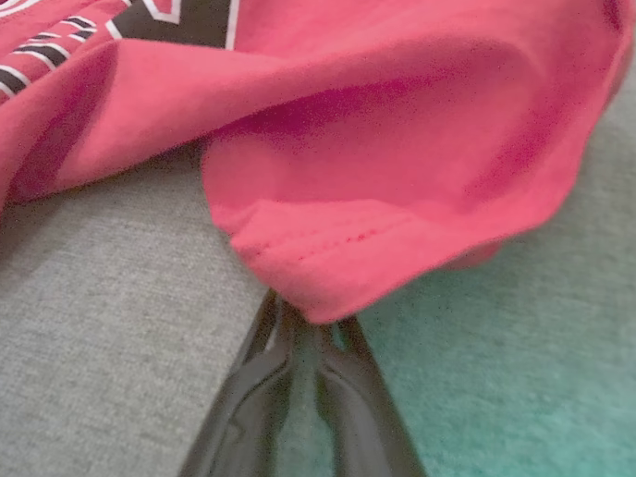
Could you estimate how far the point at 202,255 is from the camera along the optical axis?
0.119 metres

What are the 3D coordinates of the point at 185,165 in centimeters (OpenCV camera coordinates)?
(-4.2, -2.3, 14.3)

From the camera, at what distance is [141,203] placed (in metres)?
0.135

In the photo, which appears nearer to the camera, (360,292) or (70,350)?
(360,292)

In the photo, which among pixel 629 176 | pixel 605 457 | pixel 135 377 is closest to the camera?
pixel 605 457

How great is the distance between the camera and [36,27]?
0.645 ft

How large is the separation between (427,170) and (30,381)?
0.345ft

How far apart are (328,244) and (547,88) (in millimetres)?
60

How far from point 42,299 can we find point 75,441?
42 mm

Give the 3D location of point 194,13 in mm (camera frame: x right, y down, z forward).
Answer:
(-40, -73, 150)

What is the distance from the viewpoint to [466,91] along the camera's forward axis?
105 millimetres

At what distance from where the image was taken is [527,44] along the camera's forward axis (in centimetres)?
10.0

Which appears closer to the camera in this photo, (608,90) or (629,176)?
(608,90)

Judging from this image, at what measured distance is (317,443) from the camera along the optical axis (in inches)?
3.36

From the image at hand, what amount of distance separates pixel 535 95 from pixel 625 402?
6.4 centimetres

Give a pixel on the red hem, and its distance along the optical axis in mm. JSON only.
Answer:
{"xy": [354, 257], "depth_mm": 85}

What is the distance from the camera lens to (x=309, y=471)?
3.25 inches

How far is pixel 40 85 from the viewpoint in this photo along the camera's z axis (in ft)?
0.420
